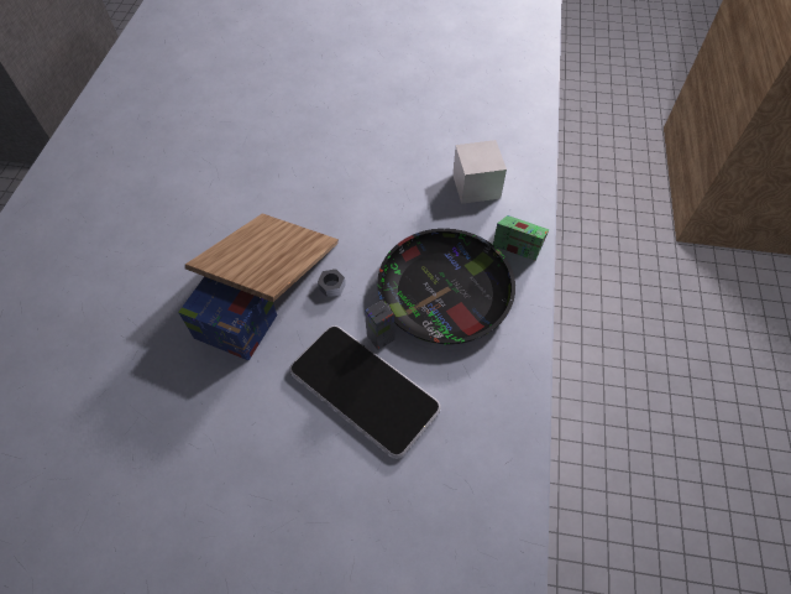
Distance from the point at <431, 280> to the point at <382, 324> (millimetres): 104 mm
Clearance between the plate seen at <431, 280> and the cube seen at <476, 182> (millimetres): 55 mm
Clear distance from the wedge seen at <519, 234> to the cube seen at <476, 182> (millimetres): 26 mm
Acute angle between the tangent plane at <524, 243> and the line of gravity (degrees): 0°
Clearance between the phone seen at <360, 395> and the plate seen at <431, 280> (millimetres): 36 mm
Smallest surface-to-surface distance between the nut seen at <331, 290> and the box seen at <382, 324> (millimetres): 58 mm
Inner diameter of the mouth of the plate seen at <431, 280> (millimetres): 136 mm
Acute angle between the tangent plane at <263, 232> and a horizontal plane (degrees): 25°
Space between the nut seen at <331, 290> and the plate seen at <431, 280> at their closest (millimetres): 36 mm
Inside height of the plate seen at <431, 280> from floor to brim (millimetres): 17 mm
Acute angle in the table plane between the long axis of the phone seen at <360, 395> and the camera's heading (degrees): 49°
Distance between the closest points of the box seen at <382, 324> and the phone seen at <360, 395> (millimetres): 7 mm
